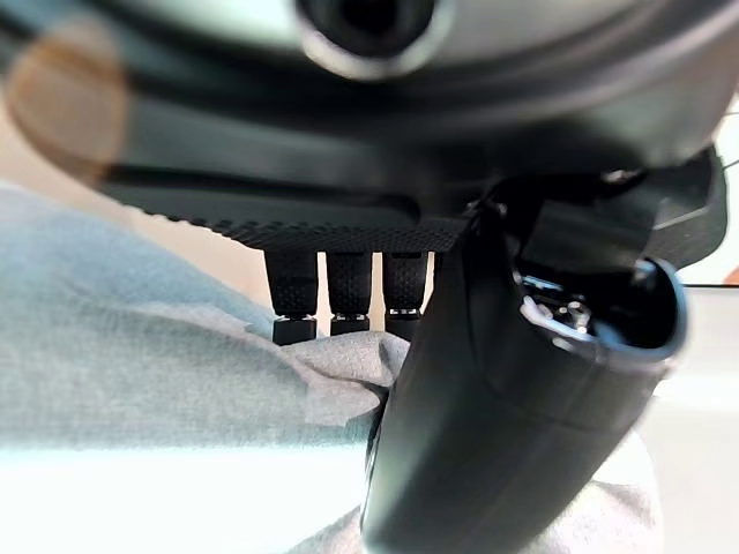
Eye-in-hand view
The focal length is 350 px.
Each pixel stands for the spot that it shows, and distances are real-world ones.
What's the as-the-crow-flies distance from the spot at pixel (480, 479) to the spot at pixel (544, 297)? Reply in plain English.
3.9 centimeters or so.
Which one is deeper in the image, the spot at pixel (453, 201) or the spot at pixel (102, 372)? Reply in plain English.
The spot at pixel (102, 372), it's more distant.
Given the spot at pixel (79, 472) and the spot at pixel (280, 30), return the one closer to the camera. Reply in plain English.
The closer one is the spot at pixel (280, 30).
